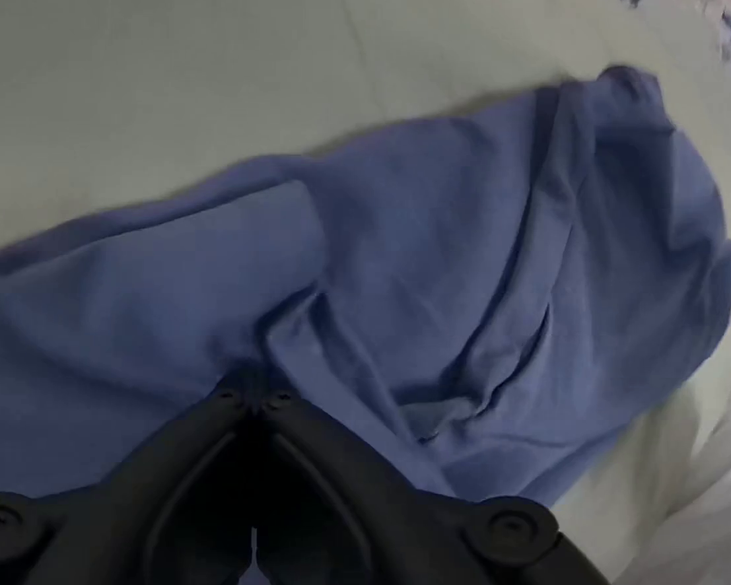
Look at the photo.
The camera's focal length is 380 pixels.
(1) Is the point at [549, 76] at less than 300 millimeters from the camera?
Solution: yes
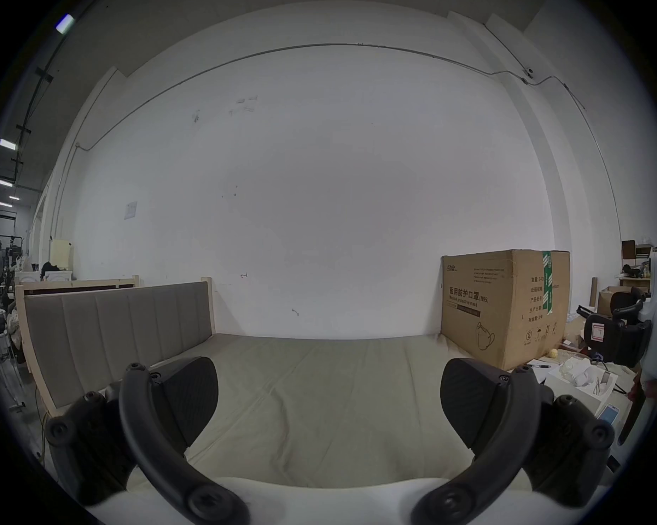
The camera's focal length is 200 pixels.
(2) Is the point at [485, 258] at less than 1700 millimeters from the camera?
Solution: yes
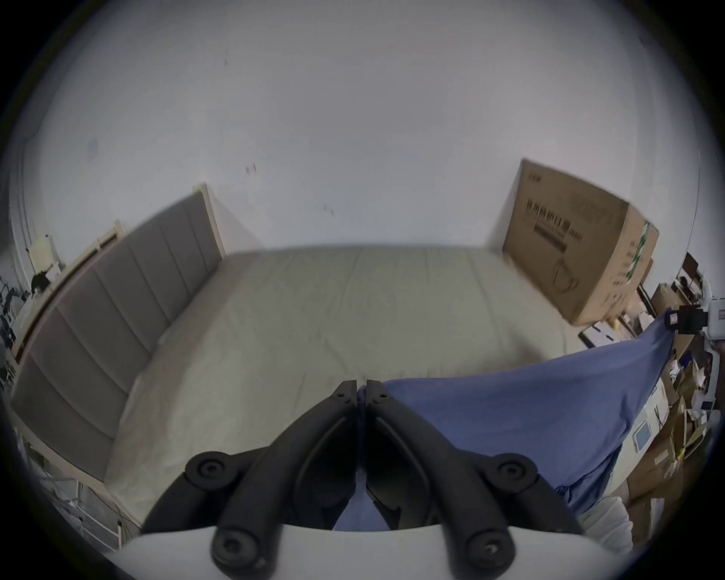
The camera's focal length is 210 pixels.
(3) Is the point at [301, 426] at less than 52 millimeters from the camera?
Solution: no
